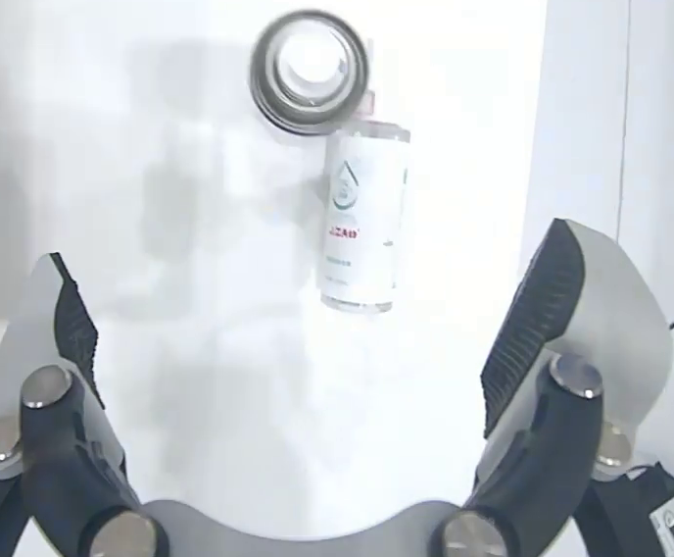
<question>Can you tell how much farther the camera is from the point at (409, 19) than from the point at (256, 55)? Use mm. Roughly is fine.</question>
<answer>The gap is 86 millimeters.</answer>
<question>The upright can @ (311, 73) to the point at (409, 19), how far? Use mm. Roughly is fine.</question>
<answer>Roughly 130 millimeters in a straight line.</answer>
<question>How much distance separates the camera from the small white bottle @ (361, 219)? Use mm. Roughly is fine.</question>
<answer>It's 234 millimeters away.</answer>
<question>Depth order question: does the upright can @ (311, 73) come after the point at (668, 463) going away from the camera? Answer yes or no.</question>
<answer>no</answer>
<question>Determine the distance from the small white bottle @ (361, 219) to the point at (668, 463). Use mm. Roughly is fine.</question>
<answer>About 1132 millimeters apart.</answer>
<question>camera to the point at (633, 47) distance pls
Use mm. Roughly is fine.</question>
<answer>Somewhere near 858 millimeters.</answer>
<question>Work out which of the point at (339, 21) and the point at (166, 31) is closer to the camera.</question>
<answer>The closer one is the point at (339, 21).</answer>
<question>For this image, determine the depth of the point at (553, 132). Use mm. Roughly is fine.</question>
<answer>About 873 millimeters from the camera.</answer>
